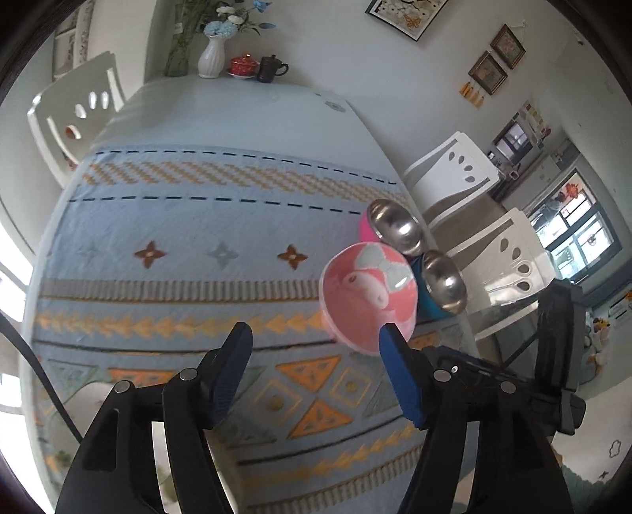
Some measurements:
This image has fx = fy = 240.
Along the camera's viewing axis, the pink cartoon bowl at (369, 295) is 34.4 centimetres out.
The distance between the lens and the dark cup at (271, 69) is 66.3 centimetres.
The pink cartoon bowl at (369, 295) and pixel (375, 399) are 14.9 centimetres apart.
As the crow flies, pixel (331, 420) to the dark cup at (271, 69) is 99.6 centimetres.
